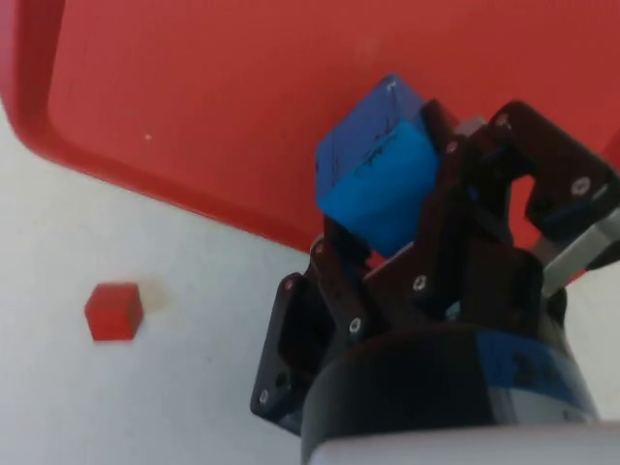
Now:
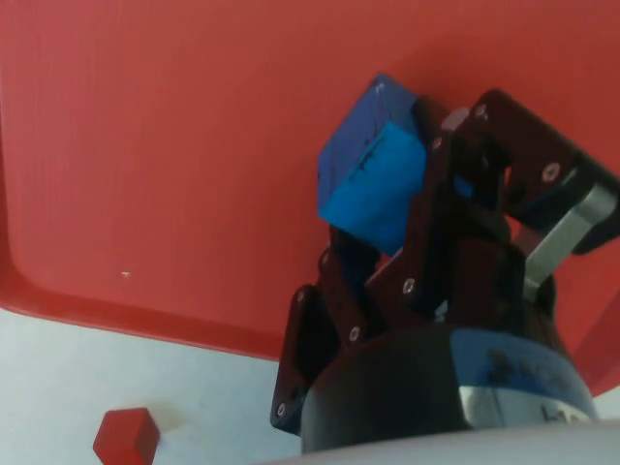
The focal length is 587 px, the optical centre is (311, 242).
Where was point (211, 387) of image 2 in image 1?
[201, 269]
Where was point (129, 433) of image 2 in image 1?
[120, 300]
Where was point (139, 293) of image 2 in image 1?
[156, 159]
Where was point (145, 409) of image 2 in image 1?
[135, 285]
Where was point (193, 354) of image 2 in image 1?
[192, 230]
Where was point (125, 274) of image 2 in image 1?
[147, 137]
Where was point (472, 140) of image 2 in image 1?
moved
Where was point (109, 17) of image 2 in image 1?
out of view
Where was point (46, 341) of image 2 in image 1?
[59, 199]
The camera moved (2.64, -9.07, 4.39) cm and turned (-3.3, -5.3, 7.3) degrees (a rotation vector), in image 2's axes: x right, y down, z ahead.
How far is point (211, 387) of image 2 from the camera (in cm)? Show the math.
Match in image 1: (201, 269)
Lens distortion: small
Corrected for the turn = (201, 269) rotated by (3.3, 5.3, -7.3) degrees = (259, 245)
Parallax in y = 245 - 387 = -142 px
Pixels from centre = 245 - 242 = 3 px
Depth = (focal length * move down - pixels from centre * move ahead) / parallax = (587 * (-9.07) - 3 * 4.39) / (-142) = (-5324.09 - 13.17) / (-142) = -5337.26 / (-142) = 37.6 cm
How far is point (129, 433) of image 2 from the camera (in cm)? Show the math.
Match in image 1: (120, 300)
Lens distortion: small
Corrected for the turn = (120, 300) rotated by (3.3, 5.3, -7.3) degrees = (186, 285)
Parallax in y = 285 - 433 = -148 px
Pixels from centre = 285 - 242 = 43 px
Depth = (focal length * move down - pixels from centre * move ahead) / parallax = (587 * (-9.07) - 43 * 4.39) / (-148) = (-5324.09 - 188.77) / (-148) = -5512.86 / (-148) = 37.2 cm
